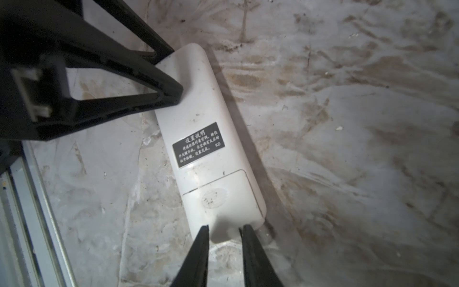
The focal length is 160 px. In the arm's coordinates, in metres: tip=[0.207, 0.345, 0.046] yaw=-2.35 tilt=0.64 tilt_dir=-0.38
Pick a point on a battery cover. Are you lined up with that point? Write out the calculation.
Battery cover: at (223, 198)
Spot straight below the gripper: (226, 229)
Gap right in the image ~ -0.001 m
Gap up in the image ~ 0.017 m
Image right, in the arm's axes = (cos(yaw), sin(yaw)) = (cos(-2.35), sin(-2.35)) = (-0.703, -0.711)
Image up, in the arm's axes = (-sin(yaw), cos(yaw)) = (0.711, -0.703)
Move = gap right * image right + gap up * image up = -0.001 * (-0.703, -0.711) + 0.017 * (0.711, -0.703) = (0.013, -0.011) m
New position = tip + move = (0.207, 0.345) + (0.013, -0.011) = (0.220, 0.334) m
Distance to move = sqrt(0.013**2 + (-0.011)**2) = 0.017 m
Lined up (within 0.02 m)? 0.017 < 0.02, so yes
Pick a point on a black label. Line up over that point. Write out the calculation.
Black label: at (198, 145)
Spot straight below the gripper: (226, 229)
Gap right in the image ~ -0.019 m
Gap up in the image ~ 0.050 m
Image right, in the arm's axes = (cos(yaw), sin(yaw)) = (cos(-2.35), sin(-2.35)) = (-0.703, -0.711)
Image up, in the arm's axes = (-sin(yaw), cos(yaw)) = (0.711, -0.703)
Move = gap right * image right + gap up * image up = -0.019 * (-0.703, -0.711) + 0.050 * (0.711, -0.703) = (0.049, -0.022) m
New position = tip + move = (0.207, 0.345) + (0.049, -0.022) = (0.256, 0.323) m
Distance to move = sqrt(0.049**2 + (-0.022)**2) = 0.054 m
Lined up before moving (within 0.02 m)? 0.054 >= 0.02, so no
